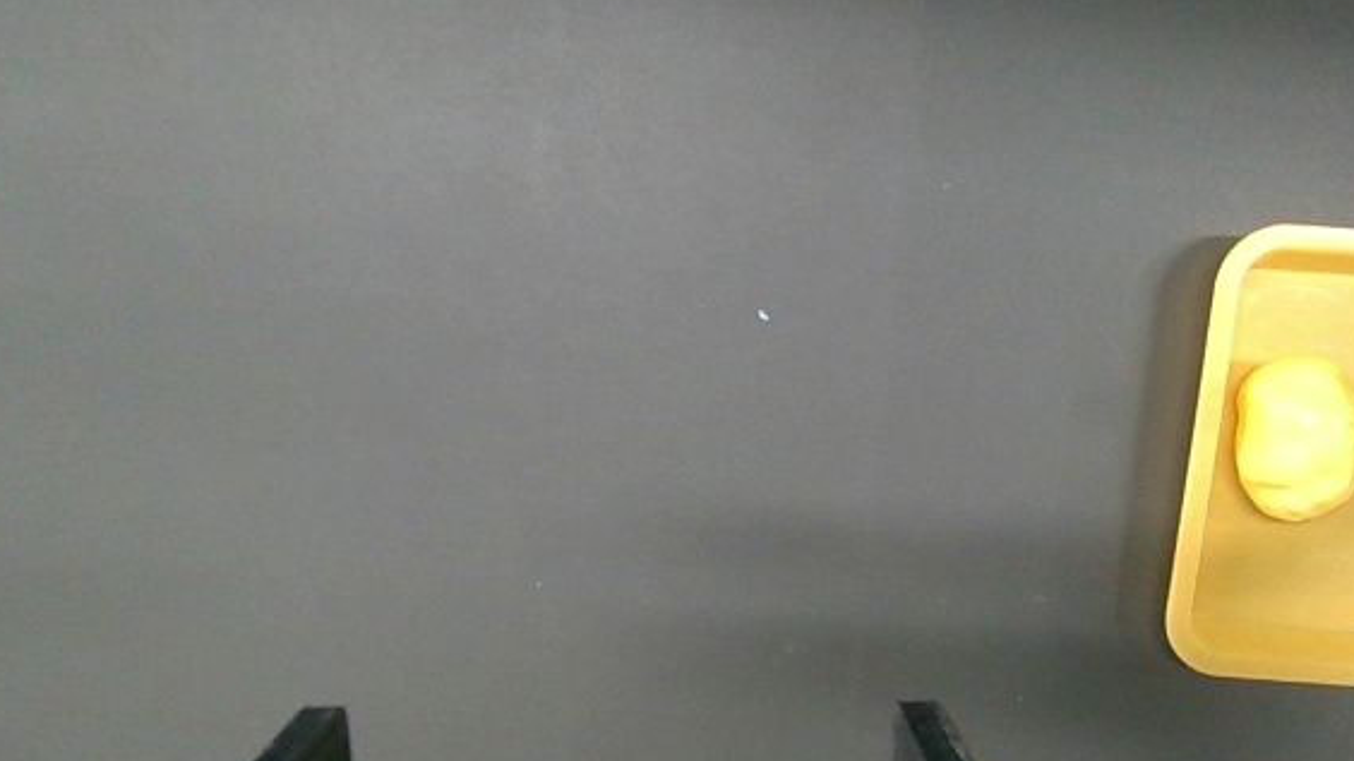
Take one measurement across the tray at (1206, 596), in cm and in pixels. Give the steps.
True size ≈ 26.4 cm
Edge pixels: (1302, 683), (1333, 228)
Size in pixels = √((1333 − 1302)² + (683 − 228)²) = 456 px
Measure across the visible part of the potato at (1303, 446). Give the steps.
True size ≈ 9.0 cm
Edge pixels: (1303, 356), (1303, 519)
Size in pixels = 519 − 356 = 163 px
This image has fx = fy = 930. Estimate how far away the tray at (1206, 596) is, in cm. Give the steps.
Distance from the camera = focal length × true size / size in pixels = 930 × 26.4 / 456 = 53.8 cm
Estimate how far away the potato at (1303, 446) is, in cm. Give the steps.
Distance from the camera = focal length × true size / size in pixels = 930 × 9.0 / 163 = 51.3 cm
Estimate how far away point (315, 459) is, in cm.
56.5
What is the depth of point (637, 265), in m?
0.54
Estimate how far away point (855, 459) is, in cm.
55.6
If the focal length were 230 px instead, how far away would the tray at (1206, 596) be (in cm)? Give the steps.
Distance from the camera = focal length × true size / size in pixels = 230 × 26.4 / 456 = 13.3 cm
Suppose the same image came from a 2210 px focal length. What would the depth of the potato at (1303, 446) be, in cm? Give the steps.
Distance from the camera = focal length × true size / size in pixels = 2210 × 9.0 / 163 = 122.0 cm
